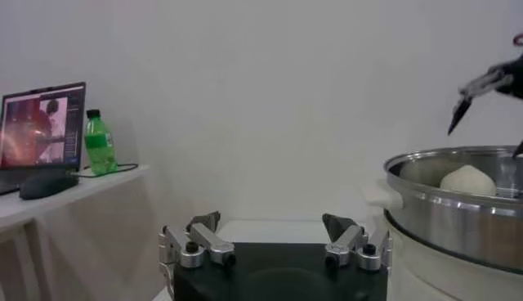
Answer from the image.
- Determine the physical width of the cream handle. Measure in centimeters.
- 4.2 centimeters
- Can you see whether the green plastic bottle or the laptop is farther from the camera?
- The laptop
